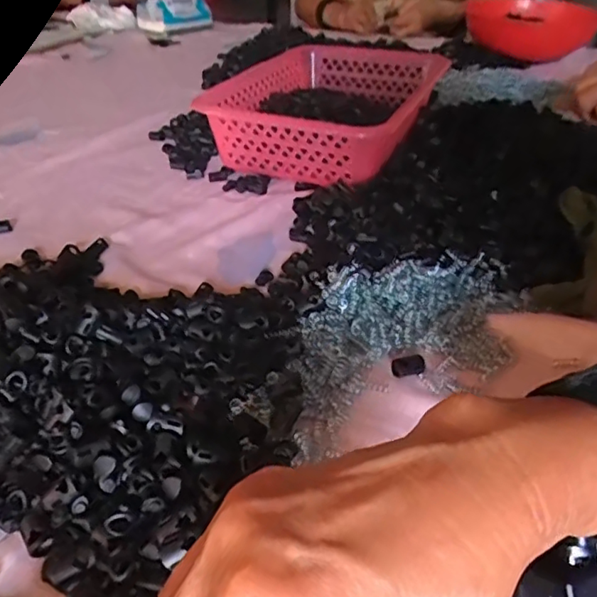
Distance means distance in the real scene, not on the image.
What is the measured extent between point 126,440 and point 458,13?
96.8 cm

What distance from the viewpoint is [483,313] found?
409 millimetres

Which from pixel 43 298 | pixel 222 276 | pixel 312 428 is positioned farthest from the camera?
pixel 222 276

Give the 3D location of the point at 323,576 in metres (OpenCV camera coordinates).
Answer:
(0.006, 0.072, 0.147)

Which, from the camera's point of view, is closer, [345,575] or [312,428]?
[345,575]

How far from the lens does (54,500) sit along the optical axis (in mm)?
281

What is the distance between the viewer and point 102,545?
0.266 metres

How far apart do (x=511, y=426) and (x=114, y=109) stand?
29.18 inches

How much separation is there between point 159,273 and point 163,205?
118 mm

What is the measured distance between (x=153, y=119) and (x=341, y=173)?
0.313 meters

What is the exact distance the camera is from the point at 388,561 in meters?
0.152

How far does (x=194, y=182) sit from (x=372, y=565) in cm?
50.7

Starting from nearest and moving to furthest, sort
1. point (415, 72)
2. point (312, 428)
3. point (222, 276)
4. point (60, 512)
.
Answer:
point (60, 512)
point (312, 428)
point (222, 276)
point (415, 72)

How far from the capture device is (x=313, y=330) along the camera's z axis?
38.3 centimetres

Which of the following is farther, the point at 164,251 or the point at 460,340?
the point at 164,251

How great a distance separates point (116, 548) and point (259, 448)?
8.3cm

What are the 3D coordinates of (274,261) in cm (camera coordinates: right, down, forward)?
(-2.0, -3.2, 47.9)

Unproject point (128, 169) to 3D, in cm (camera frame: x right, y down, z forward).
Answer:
(-19.0, -14.4, 63.3)

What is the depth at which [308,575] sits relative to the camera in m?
0.146

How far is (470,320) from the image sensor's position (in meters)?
0.403

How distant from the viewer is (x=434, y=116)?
2.080 ft

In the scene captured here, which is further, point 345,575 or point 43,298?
point 43,298

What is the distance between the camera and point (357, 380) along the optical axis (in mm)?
357
